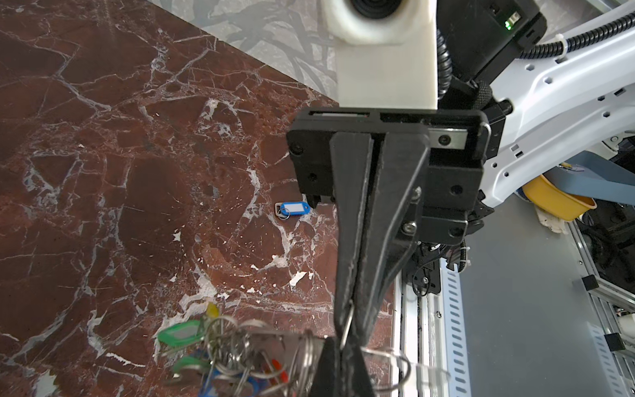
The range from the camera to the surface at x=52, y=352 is 271 mm.
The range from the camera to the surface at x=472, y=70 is 165 mm.
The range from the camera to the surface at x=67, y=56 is 442 mm.
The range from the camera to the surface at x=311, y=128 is 137 mm.
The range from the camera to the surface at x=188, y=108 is 469 mm.
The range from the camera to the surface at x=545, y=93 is 218 mm.
